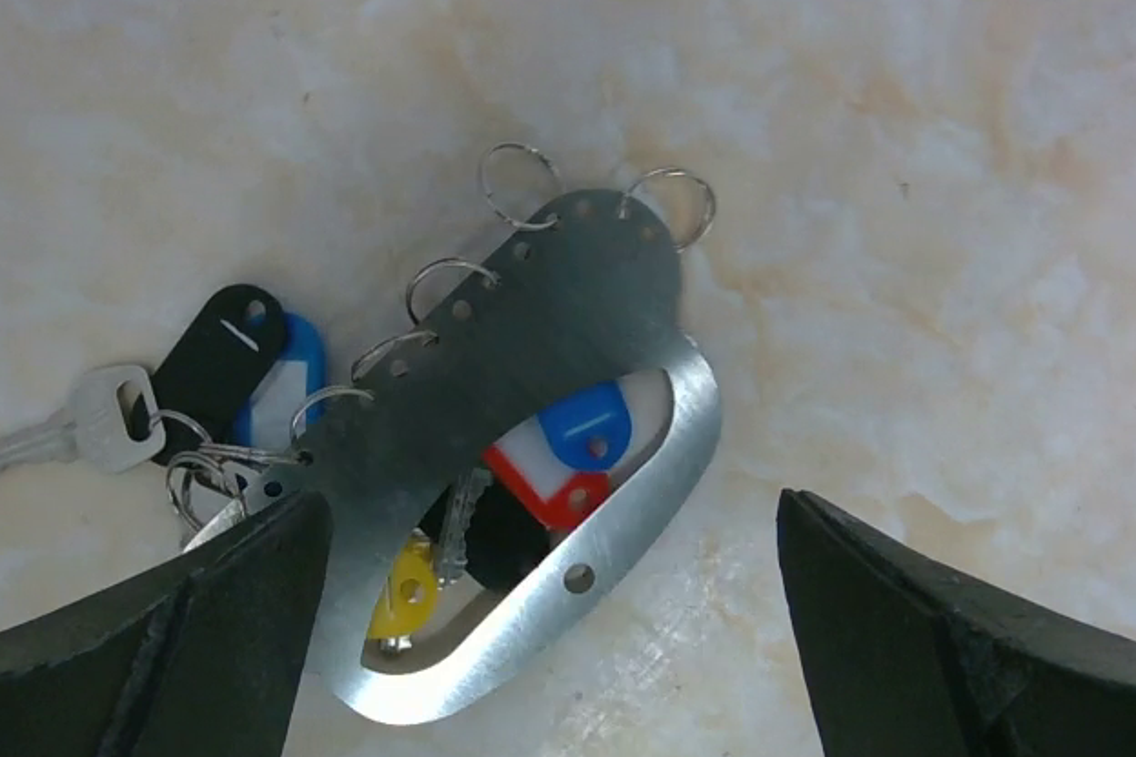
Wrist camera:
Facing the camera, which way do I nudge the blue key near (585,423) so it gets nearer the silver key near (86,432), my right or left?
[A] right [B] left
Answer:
[A]
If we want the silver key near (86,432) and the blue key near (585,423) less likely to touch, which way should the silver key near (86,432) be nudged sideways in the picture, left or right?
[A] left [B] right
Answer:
[A]
